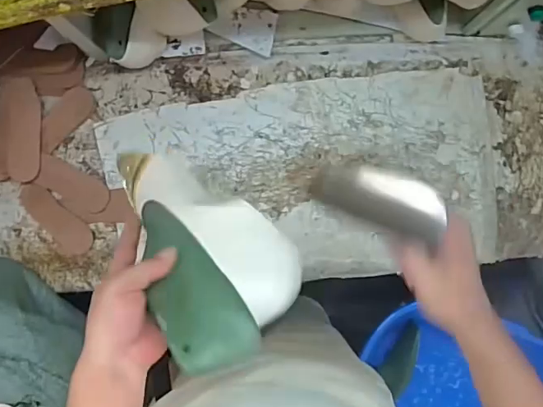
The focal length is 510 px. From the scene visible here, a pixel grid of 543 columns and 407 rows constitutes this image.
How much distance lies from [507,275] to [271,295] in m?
0.978

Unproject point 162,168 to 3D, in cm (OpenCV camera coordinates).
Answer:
(-10.9, -3.6, 50.2)

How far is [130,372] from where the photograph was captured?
0.399m

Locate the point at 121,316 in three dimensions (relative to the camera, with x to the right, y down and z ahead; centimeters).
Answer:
(-12.3, 9.5, 40.0)

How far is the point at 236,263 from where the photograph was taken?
43.1 cm

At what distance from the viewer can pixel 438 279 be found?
0.406 metres

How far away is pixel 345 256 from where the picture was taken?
28.15 inches

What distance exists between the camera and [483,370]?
40.6 cm

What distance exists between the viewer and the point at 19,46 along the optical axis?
0.687m

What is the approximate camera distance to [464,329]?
40.7 centimetres

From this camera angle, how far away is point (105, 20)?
0.618 m

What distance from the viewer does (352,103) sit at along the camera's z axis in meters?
0.714

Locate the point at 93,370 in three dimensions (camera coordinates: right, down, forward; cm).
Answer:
(-14.4, 14.0, 38.7)
